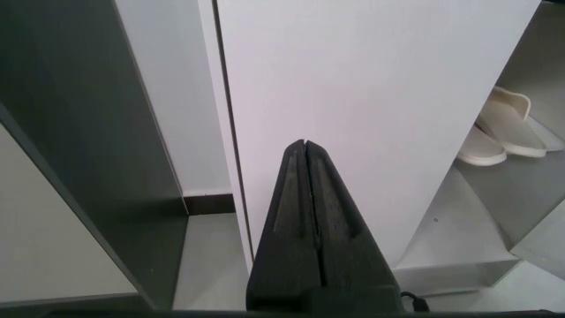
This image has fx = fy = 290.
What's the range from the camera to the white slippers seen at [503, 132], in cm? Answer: The white slippers seen at [503, 132] sits about 42.4 cm away.
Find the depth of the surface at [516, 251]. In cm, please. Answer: The camera is 51.1 cm from the surface at [516, 251].
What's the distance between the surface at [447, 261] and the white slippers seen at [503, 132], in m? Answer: The distance is about 0.248 m.
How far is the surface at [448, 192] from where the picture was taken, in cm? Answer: About 62.5 cm.
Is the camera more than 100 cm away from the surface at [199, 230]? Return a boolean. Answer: False
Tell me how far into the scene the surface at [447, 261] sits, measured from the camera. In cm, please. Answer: 52.2 cm.
